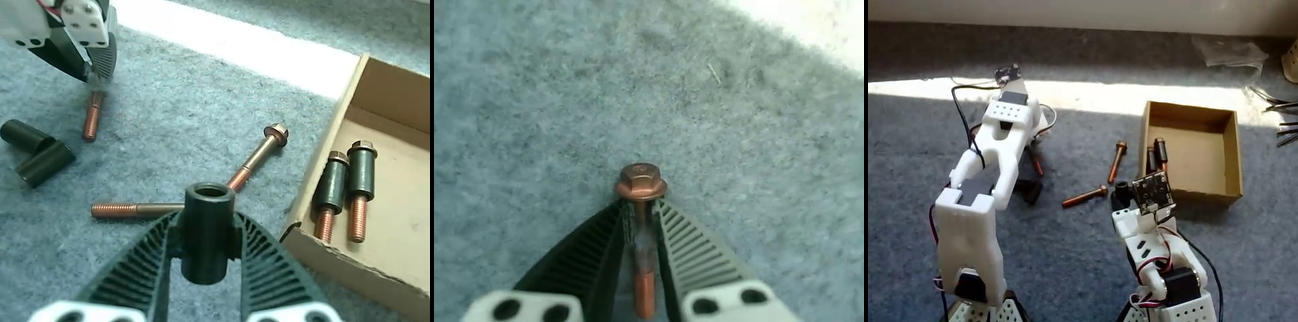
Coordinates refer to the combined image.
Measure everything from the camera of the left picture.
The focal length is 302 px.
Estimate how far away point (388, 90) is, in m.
0.240
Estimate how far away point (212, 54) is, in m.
0.292
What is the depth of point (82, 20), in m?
0.169
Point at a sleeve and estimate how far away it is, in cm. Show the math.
Location: (209, 241)
Edges: (201, 284), (210, 182)
Apparent size = √((210 − 201)² + (284 − 182)²) = 102 px
Real size ≈ 4.1 cm
Distance = focal length × real size / apparent size = 302 × 4.1 / 102 = 12.1 cm
